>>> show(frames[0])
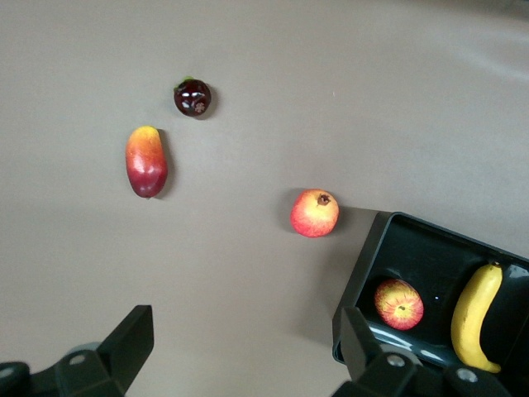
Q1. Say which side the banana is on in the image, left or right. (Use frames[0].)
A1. Right.

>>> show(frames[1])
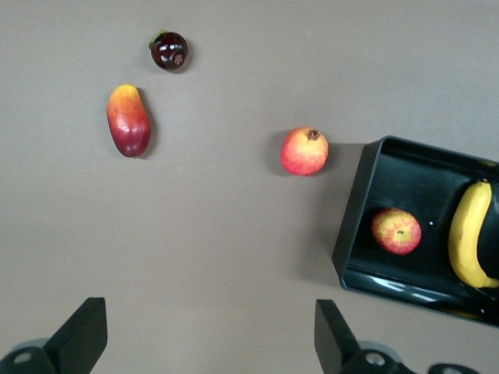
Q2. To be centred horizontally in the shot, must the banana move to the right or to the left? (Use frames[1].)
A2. Left.

